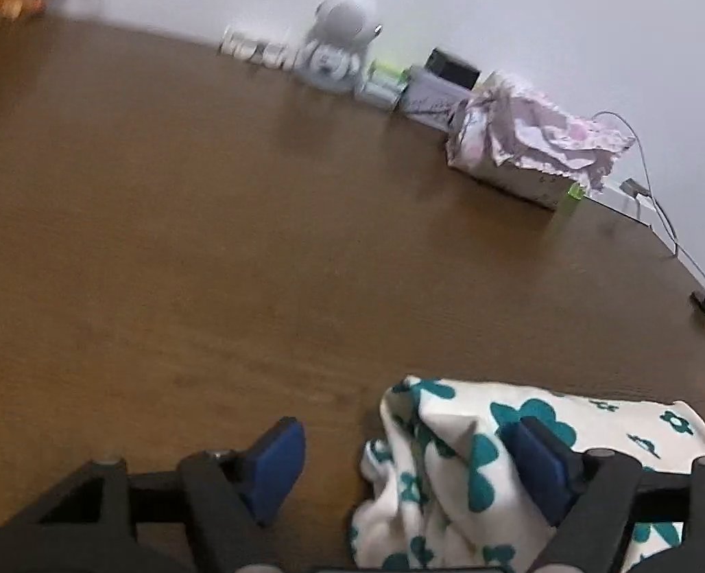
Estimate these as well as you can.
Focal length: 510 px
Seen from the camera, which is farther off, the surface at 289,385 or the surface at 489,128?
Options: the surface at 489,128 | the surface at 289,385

the surface at 489,128

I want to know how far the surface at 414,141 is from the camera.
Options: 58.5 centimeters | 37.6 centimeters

58.5 centimeters

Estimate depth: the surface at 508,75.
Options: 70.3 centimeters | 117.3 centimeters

70.3 centimeters

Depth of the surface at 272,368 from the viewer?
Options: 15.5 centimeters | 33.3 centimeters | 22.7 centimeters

22.7 centimeters

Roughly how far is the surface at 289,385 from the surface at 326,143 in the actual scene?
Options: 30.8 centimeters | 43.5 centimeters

30.8 centimeters

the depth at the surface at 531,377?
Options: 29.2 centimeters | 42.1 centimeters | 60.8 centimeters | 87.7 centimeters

29.2 centimeters

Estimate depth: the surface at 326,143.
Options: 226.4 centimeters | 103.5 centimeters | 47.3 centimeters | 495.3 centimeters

47.3 centimeters

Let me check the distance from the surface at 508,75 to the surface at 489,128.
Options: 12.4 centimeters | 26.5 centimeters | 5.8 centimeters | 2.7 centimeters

26.5 centimeters

